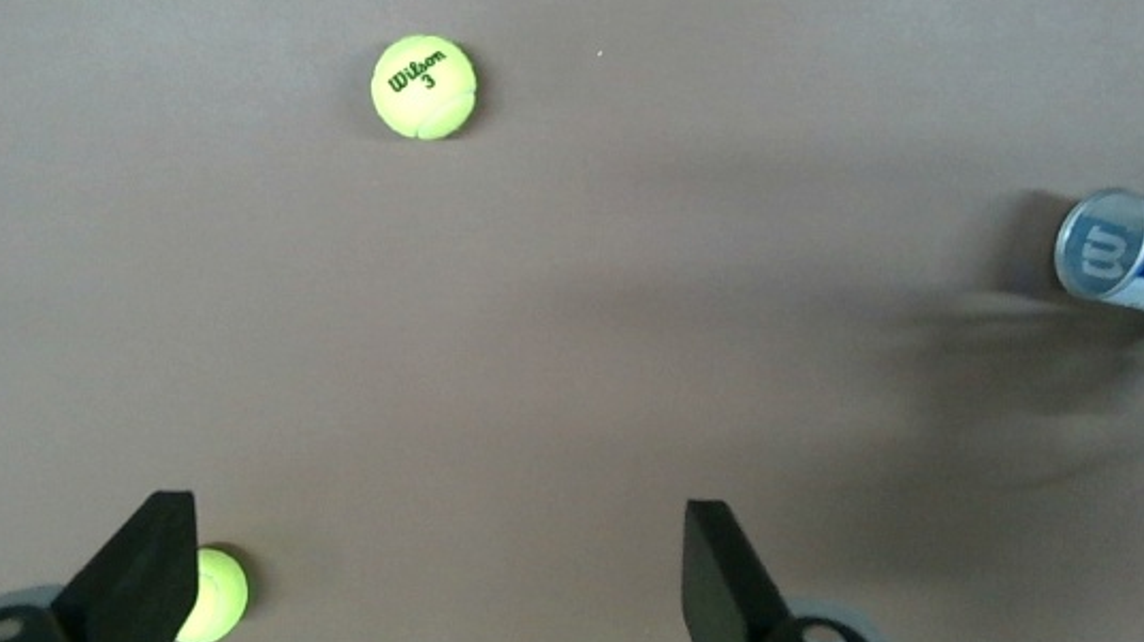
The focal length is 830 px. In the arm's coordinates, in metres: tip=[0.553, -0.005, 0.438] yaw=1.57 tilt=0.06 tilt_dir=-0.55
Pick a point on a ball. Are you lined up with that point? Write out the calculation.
Ball: pixel (423, 75)
Going straight down, the gripper lands at: (498, 233)
Offset right in the image ≈ -0.044 m
Offset up in the image ≈ 0.111 m
Image right, in the arm's axes = (cos(yaw), sin(yaw)) = (cos(1.57), sin(1.57)) = (0.001, 1.000)
Image up, in the arm's axes = (-sin(yaw), cos(yaw)) = (-1.000, 0.001)
Move = offset right * image right + offset up * image up = -0.044 * (0.001, 1.000) + 0.111 * (-1.000, 0.001) = (-0.111, -0.044) m
New position = tip + move = (0.553, -0.005) + (-0.111, -0.044) = (0.442, -0.049) m
Length of the move = sqrt((-0.111)^2 + (-0.044)^2) = 0.119 m
Lined up (within 0.02 m)? 0.119 >= 0.02, so no
